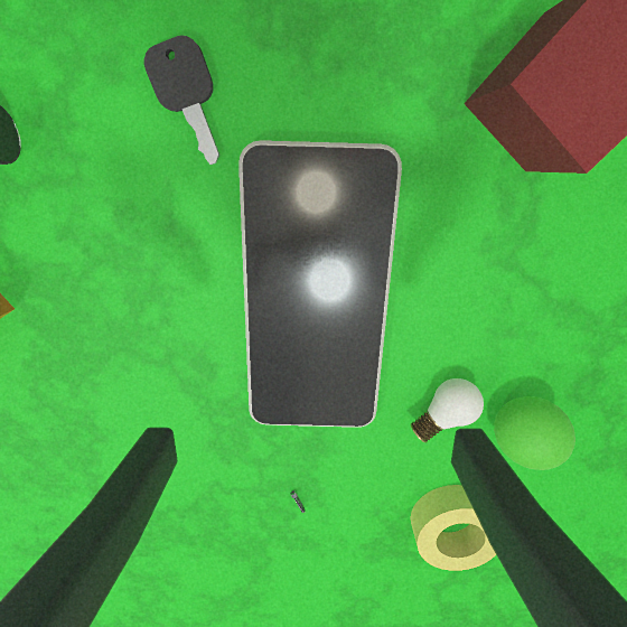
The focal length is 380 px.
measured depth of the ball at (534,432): 0.198 m.
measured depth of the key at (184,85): 0.168 m.
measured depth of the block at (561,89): 0.132 m.
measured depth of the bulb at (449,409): 0.206 m.
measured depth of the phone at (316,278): 0.195 m.
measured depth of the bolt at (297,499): 0.257 m.
